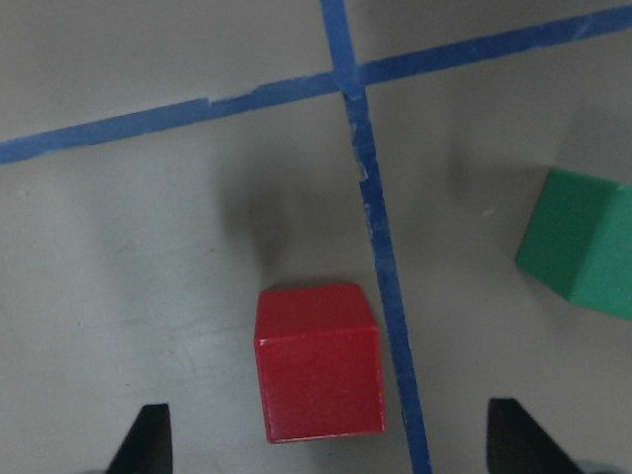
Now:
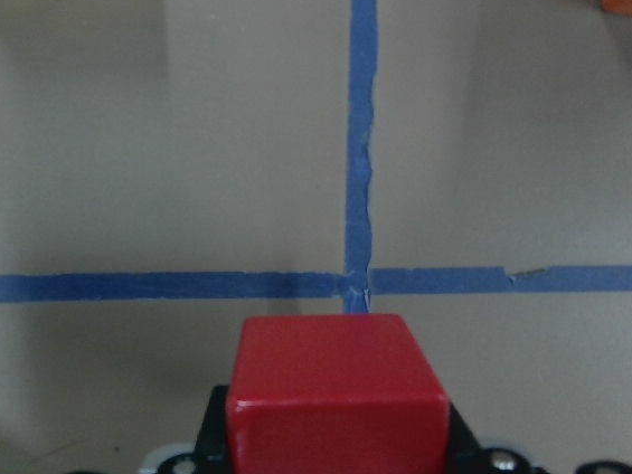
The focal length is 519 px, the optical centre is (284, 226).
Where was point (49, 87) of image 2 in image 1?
out of view
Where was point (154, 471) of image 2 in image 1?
on the gripper
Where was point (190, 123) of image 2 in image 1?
out of view
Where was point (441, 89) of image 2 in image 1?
out of view
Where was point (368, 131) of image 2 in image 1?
out of view
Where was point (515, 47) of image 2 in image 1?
out of view
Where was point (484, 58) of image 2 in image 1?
out of view
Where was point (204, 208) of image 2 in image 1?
out of view
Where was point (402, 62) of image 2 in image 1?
out of view
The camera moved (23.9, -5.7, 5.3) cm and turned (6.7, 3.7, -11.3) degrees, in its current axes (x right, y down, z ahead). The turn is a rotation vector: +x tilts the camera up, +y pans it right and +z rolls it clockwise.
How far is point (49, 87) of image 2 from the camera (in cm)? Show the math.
Match in image 1: out of view, so can't triangulate
Depth by eye ≈ 17.6 cm
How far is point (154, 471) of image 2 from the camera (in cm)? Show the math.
Match in image 1: it moves with the camera, so can't triangulate
Depth by eye ≈ 10.9 cm
